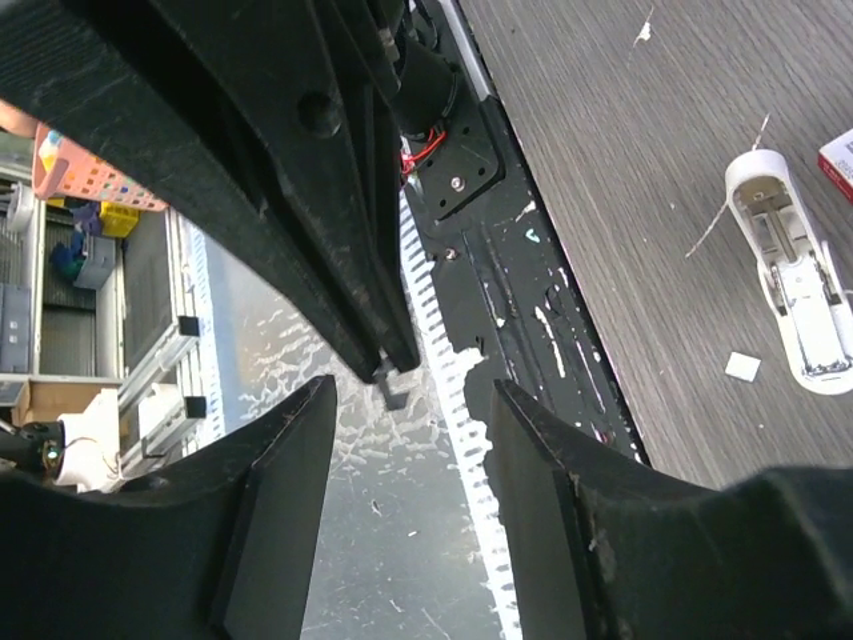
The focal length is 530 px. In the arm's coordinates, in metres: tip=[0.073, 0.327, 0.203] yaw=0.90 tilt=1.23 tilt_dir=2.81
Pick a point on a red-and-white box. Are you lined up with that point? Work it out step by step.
Red-and-white box: at (828, 159)
Spot straight below the gripper: (655, 416)
Gap right in the image ≈ 0.094 m
Gap up in the image ≈ 0.107 m
Image right, in the arm's axes = (cos(yaw), sin(yaw)) = (cos(0.90), sin(0.90)) = (0.622, 0.783)
Image up, in the arm's axes = (-sin(yaw), cos(yaw)) = (-0.783, 0.622)
Move = gap right × image right + gap up × image up = 0.094 × (0.622, 0.783) + 0.107 × (-0.783, 0.622) = (-0.025, 0.140) m
Goal = tip + move = (0.073, 0.327) + (-0.025, 0.140) = (0.048, 0.467) m
Distance to move = √((-0.025)² + 0.140²) = 0.142 m
Lined up (within 0.02 m)? 0.142 ≥ 0.02, so no
